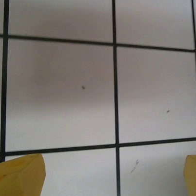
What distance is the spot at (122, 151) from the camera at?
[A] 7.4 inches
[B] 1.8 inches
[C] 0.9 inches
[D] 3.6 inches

[A] 7.4 inches

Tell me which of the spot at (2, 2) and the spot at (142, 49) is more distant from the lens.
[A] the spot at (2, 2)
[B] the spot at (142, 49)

[B] the spot at (142, 49)

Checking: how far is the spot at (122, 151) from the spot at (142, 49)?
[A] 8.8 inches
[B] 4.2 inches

[B] 4.2 inches

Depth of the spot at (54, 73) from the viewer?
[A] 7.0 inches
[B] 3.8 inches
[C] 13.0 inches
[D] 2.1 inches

[A] 7.0 inches

